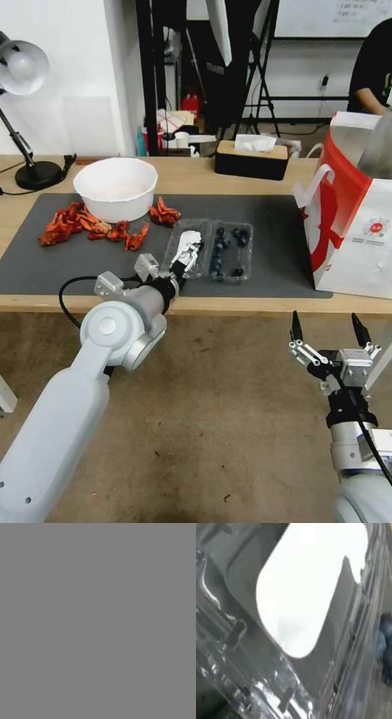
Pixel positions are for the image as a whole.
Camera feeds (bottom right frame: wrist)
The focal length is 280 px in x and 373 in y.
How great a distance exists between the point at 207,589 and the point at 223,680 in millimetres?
26

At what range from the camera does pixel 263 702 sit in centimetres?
12.5

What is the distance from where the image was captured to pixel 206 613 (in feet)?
0.365

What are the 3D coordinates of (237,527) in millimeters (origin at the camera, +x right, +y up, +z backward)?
(-24, 30, -134)

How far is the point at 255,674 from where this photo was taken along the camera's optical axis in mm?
125

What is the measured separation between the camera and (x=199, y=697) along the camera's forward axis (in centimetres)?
10.4

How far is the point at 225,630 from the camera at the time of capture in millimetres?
117

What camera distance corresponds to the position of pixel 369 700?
8.89 inches

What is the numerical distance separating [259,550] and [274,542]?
0.52 inches

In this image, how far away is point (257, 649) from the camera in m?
0.129

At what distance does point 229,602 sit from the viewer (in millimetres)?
121

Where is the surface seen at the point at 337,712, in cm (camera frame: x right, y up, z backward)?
(2.9, -4.5, -17.9)

